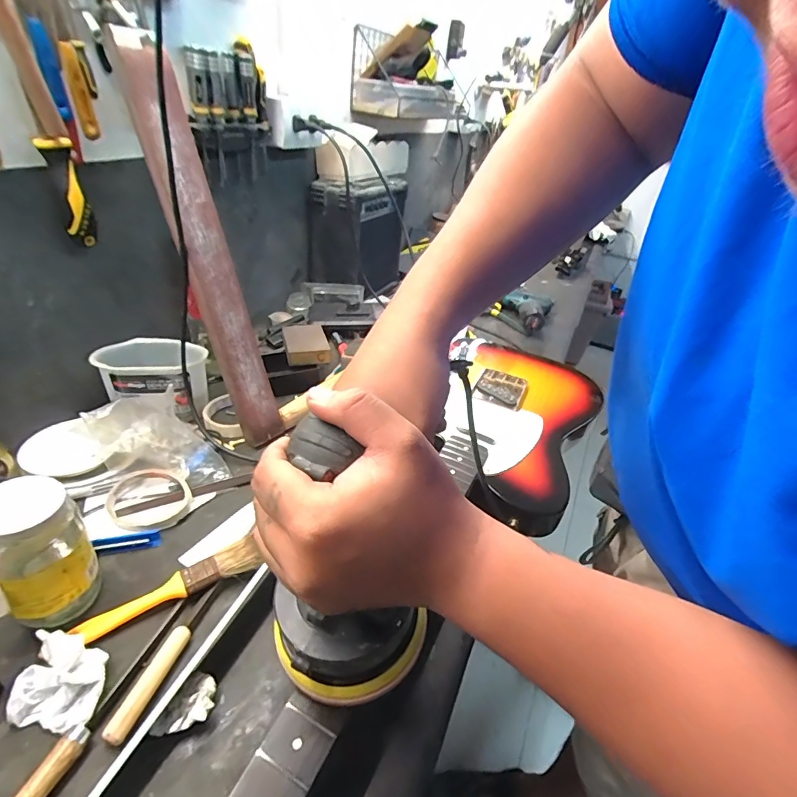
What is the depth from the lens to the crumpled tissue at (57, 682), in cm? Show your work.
Opposite edges: (80, 635), (41, 728)
Actual span across the view ≈ 8.2 cm
Span in the image = sqrt((80 - 41)^2 + (728 - 635)^2) = 101 px
Focal length ≈ 430 px
Distance from the camera = focal length * actual span / span in the image = 430 * 8.2 / 101 = 34.9 cm
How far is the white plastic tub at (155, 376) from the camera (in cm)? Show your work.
Opposite edges: (88, 360), (206, 366)
Actual span across the view ≈ 17.2 cm
Span in the image = sqrt((206 - 88)^2 + (366 - 360)^2) = 118 px
Distance from the camera = focal length * actual span / span in the image = 430 * 17.2 / 118 = 62.7 cm
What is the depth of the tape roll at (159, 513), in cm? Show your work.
Opposite edges: (105, 500), (193, 500)
Actual span across the view ≈ 10.4 cm
Span in the image = 193 - 105 = 88 px
Distance from the camera = focal length * actual span / span in the image = 430 * 10.4 / 88 = 50.8 cm
